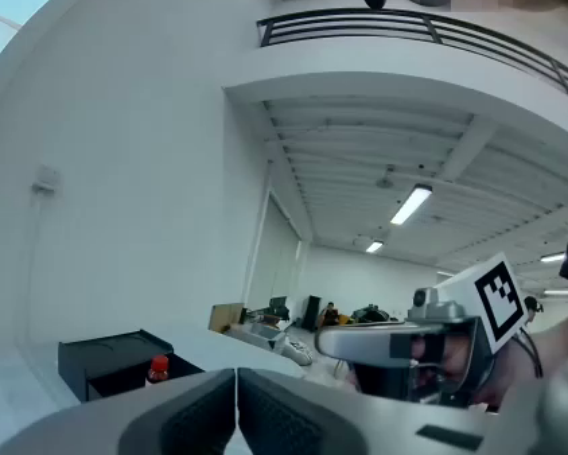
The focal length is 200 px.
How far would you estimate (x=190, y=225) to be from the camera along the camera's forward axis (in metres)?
1.202

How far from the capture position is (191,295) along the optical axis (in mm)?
1243

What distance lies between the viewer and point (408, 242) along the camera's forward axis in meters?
4.643

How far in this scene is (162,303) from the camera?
971 mm

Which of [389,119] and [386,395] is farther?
[389,119]

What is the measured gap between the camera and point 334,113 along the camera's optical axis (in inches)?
73.70

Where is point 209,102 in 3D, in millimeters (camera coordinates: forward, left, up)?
(1273, 465, 875)

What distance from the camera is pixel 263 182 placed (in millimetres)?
2354

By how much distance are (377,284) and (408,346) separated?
600.1 centimetres

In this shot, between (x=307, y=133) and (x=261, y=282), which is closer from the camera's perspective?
(x=307, y=133)

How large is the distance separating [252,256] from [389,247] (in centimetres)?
433.6

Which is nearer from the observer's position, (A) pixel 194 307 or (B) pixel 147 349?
(B) pixel 147 349

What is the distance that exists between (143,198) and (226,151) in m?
0.867

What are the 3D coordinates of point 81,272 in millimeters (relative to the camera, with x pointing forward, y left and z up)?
(532, 775, -140)

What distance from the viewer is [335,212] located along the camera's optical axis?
164.52 inches

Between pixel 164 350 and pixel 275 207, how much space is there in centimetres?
309.0

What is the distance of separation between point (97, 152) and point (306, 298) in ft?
18.064

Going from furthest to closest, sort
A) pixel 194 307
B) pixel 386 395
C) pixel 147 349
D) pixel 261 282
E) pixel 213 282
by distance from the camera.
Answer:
pixel 261 282, pixel 213 282, pixel 194 307, pixel 147 349, pixel 386 395

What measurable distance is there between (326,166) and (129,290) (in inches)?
103.55

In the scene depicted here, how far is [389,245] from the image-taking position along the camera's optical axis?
201.75 inches

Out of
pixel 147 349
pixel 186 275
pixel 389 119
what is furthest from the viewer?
pixel 389 119

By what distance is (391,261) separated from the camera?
18.382ft

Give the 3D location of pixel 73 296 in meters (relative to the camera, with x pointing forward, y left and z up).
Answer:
(0.486, 0.797, -0.231)
